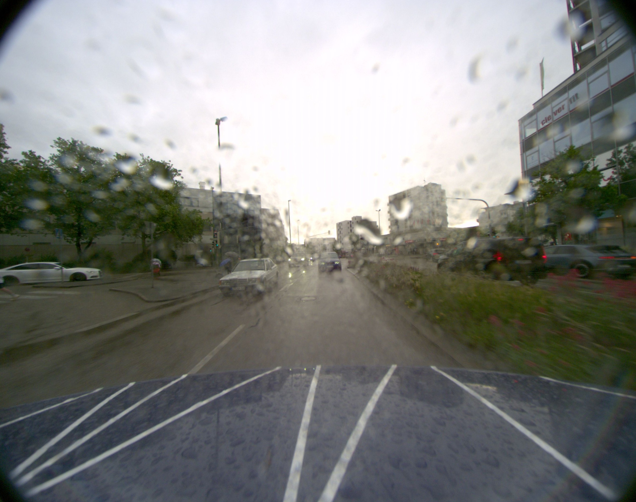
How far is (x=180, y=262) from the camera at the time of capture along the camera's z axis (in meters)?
41.5

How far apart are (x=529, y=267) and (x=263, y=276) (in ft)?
30.8

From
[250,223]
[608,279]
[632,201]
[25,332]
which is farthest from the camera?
[250,223]

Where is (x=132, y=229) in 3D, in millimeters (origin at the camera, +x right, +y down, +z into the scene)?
(-20750, -2627, 24812)

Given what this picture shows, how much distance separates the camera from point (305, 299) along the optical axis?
7.85 m

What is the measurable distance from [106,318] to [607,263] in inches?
734

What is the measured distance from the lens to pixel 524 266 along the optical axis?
7.31 meters

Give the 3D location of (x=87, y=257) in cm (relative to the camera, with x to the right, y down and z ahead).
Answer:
(-3186, 60, 3071)

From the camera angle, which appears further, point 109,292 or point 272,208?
point 272,208

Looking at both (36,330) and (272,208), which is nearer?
(36,330)

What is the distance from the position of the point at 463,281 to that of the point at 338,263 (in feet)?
38.2

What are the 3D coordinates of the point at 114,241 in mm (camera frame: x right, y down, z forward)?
(-33770, -2003, 36857)

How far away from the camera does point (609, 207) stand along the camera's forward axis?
61.8ft

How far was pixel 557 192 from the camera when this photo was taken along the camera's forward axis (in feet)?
64.0

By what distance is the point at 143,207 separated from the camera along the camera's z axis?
2594 centimetres

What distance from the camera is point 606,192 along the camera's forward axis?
1681cm

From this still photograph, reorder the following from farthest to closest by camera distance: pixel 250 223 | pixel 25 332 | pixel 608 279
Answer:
pixel 250 223, pixel 608 279, pixel 25 332

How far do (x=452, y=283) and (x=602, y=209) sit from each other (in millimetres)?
22321

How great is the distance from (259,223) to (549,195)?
1766 inches

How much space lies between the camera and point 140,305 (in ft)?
26.7

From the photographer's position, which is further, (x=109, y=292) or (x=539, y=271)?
(x=109, y=292)

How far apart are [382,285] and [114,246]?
152 ft

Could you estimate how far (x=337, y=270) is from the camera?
1720 centimetres
